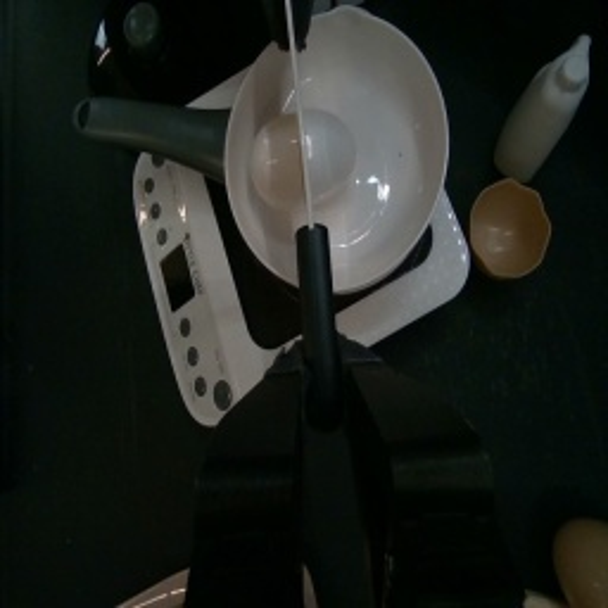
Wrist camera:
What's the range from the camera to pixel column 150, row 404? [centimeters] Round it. About 24 centimeters.
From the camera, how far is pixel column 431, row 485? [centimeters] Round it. About 7 centimeters.
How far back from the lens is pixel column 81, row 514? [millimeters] About 237 millimeters.
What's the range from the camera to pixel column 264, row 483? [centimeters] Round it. About 7 centimeters.
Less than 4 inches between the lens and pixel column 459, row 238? No.
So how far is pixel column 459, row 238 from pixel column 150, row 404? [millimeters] About 205 millimeters.
